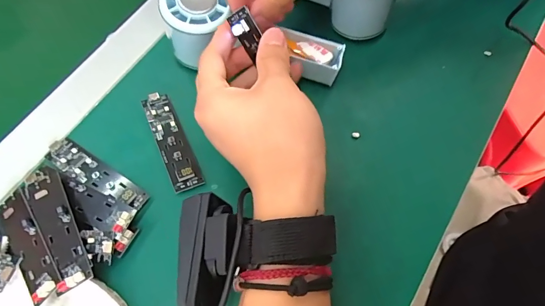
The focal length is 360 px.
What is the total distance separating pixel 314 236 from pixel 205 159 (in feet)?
0.436

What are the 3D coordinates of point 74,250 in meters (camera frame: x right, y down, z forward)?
(-0.132, 0.065, 0.239)

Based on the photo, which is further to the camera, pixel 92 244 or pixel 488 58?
pixel 488 58

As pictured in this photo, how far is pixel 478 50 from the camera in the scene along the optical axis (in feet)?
1.112

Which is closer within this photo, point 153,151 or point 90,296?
point 90,296

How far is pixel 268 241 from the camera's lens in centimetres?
18.9

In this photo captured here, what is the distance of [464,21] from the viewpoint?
354mm

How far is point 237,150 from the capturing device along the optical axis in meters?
0.215

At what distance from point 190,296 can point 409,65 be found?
27.2 cm

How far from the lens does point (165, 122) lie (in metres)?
0.300

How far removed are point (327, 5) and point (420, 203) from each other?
0.197 meters

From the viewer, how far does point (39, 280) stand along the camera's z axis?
230 mm

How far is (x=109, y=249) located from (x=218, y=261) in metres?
0.094

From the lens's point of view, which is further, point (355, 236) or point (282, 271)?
point (355, 236)

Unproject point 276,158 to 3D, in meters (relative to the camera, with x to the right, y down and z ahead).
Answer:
(0.002, 0.003, 0.208)

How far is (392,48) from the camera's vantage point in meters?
0.341

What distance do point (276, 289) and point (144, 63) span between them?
0.777ft

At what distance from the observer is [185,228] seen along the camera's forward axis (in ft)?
0.756

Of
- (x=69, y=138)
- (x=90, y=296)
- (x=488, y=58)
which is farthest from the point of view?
(x=488, y=58)

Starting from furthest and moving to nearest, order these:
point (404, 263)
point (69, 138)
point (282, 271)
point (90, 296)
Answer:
point (69, 138)
point (404, 263)
point (90, 296)
point (282, 271)

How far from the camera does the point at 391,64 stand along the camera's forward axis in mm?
332

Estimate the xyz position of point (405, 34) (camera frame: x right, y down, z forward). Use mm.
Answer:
(129, -114, 346)

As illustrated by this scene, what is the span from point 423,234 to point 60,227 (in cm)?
26.4
